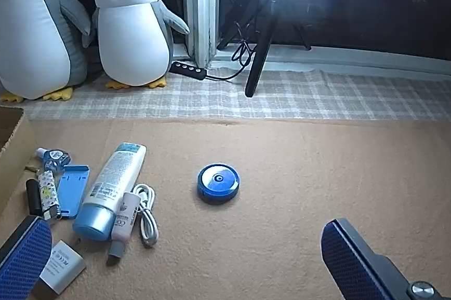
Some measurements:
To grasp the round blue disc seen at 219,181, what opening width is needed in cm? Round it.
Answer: 5 cm
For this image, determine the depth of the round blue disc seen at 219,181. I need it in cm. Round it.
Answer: 37 cm
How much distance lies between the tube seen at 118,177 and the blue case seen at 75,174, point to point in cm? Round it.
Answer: 8 cm
